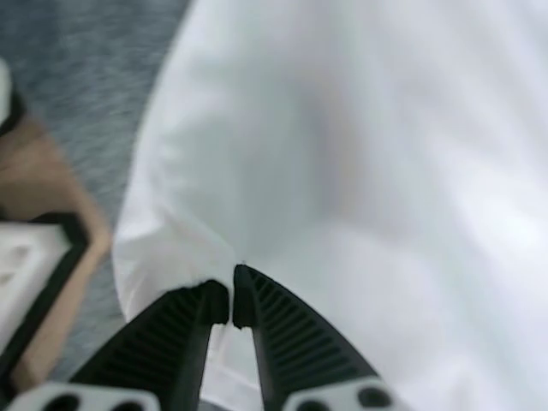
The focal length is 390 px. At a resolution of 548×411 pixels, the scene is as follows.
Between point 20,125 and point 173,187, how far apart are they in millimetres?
69

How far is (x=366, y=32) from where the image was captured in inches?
5.81

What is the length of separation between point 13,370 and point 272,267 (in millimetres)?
111

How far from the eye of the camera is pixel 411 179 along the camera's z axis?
152mm

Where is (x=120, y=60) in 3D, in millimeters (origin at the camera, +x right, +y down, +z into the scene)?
(-58, -55, 154)

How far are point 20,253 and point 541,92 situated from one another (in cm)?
20.1

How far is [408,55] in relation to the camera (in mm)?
149

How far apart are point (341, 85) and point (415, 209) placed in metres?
0.056

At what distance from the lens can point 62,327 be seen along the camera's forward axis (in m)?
0.158

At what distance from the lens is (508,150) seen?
15.0cm

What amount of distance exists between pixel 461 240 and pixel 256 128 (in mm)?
91

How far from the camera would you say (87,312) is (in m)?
0.157

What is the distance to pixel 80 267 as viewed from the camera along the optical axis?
6.25 inches

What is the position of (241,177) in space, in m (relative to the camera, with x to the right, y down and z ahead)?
(-0.011, -0.009, 0.150)

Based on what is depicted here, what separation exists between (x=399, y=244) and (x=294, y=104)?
0.069 meters

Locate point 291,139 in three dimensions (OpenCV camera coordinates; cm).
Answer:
(0.9, -2.4, 15.2)

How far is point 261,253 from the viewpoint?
0.492 ft

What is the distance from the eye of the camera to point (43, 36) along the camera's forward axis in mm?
153
